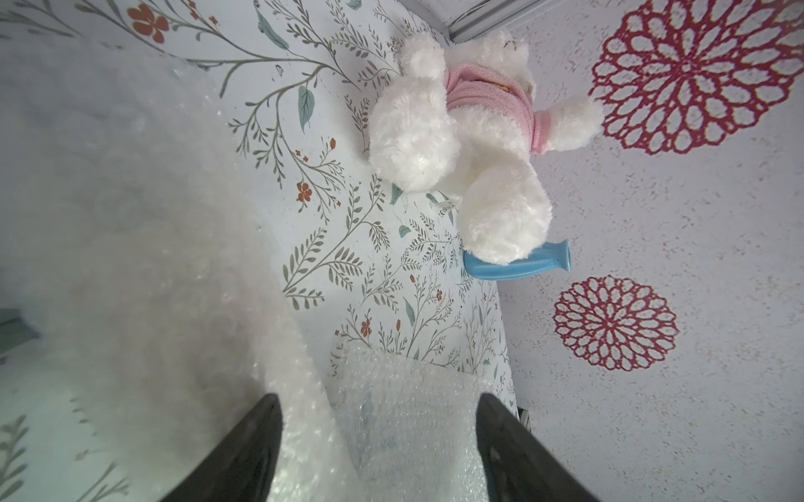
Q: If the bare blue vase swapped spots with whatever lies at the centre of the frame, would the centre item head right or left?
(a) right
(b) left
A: a
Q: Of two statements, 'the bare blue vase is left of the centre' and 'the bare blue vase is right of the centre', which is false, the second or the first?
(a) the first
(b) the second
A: a
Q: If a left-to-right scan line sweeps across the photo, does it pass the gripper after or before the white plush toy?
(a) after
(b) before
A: b
